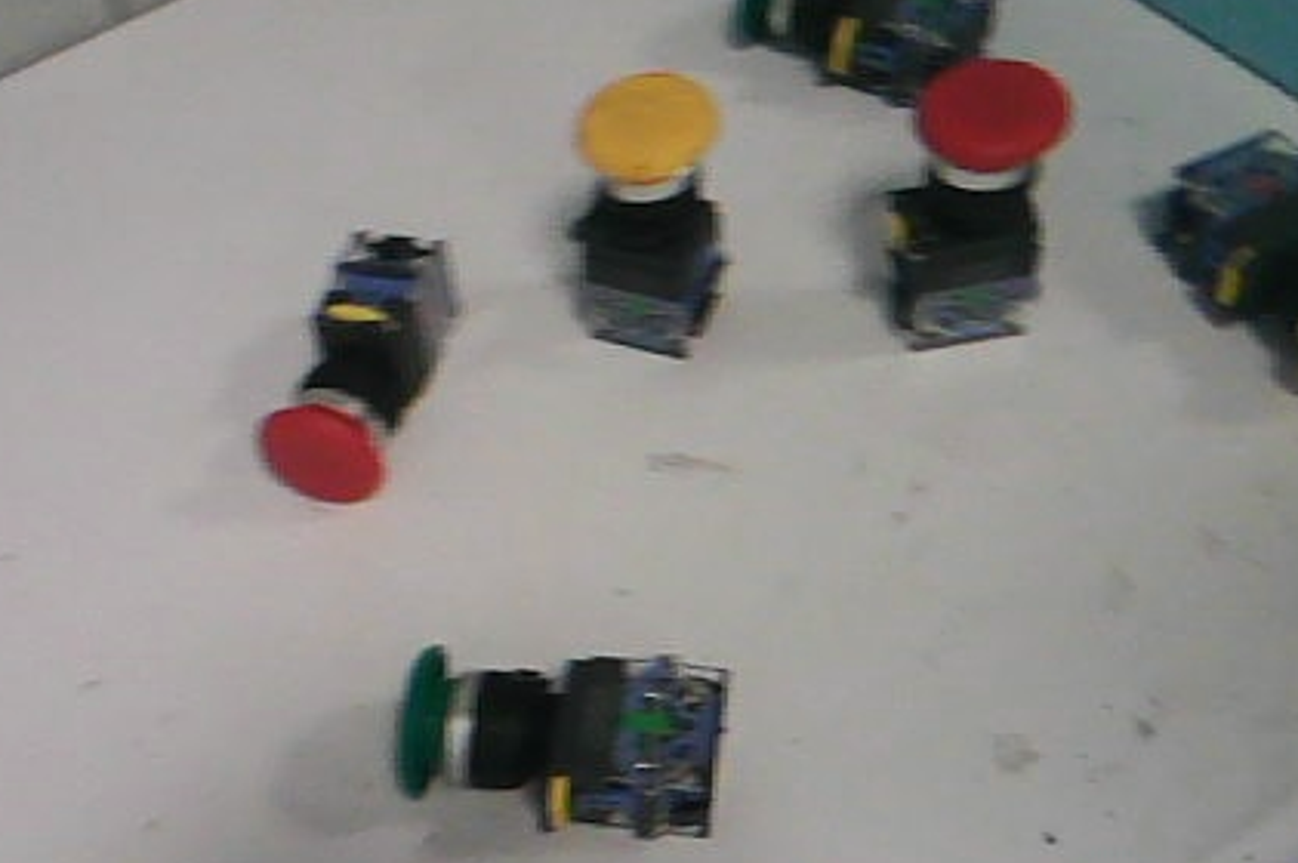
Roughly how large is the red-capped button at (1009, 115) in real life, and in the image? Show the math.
Real size ~ 3.6 cm
Opposite edges: (917, 115), (1068, 115)
Size in the image = 1068 - 917 = 151 px
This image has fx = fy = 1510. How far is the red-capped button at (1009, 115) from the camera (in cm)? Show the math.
Distance = focal length * real size / size in the image = 1510 * 3.6 / 151 = 36.0 cm
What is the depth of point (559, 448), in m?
0.436
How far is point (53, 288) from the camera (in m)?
0.491
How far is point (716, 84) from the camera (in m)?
0.503
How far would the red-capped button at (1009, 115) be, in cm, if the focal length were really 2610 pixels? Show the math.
Distance = focal length * real size / size in the image = 2610 * 3.6 / 151 = 62.2 cm
